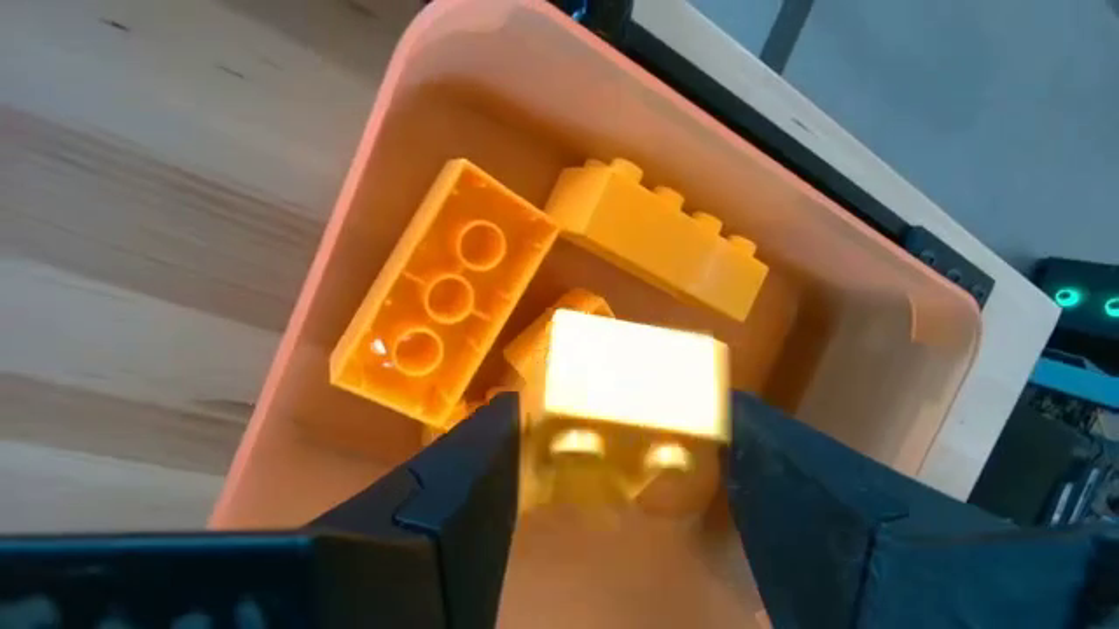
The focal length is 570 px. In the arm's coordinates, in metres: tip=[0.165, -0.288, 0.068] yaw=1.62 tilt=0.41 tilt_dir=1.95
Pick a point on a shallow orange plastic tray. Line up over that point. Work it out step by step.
Shallow orange plastic tray: at (840, 245)
Spot straight below the gripper: (625, 411)
Offset right in the image ≈ 0.091 m
Offset up in the image ≈ 0.025 m
Image right, in the arm's axes = (cos(yaw), sin(yaw)) = (cos(1.62), sin(1.62)) = (-0.049, 0.999)
Image up, in the arm's axes = (-sin(yaw), cos(yaw)) = (-0.999, -0.049)
Move = offset right * image right + offset up * image up = 0.091 * (-0.049, 0.999) + 0.025 * (-0.999, -0.049) = (-0.029, 0.090) m
New position = tip + move = (0.165, -0.288) + (-0.029, 0.090) = (0.136, -0.198) m
Distance to move = sqrt((-0.029)^2 + 0.090^2) = 0.095 m
Lined up already (within 0.02 m)? 0.095 >= 0.02, so no
